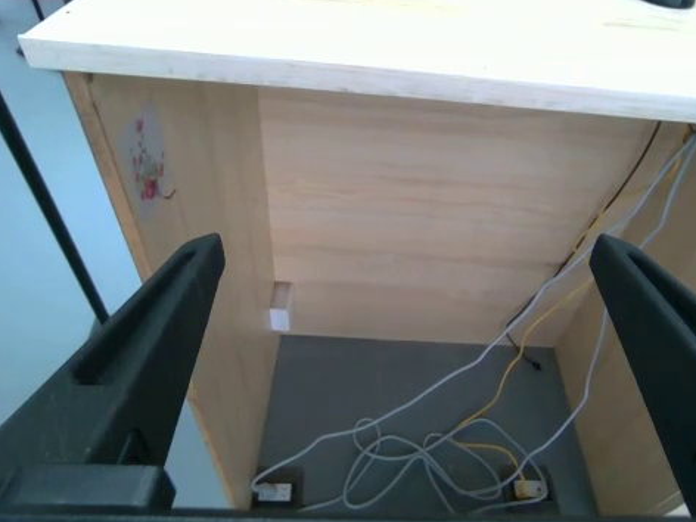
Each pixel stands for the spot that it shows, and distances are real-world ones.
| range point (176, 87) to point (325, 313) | 831 millimeters |
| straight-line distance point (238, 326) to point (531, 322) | 787 millimeters |
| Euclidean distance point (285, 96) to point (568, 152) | 529 millimeters |
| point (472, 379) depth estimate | 1272 millimeters |
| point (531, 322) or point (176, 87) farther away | Point (531, 322) |
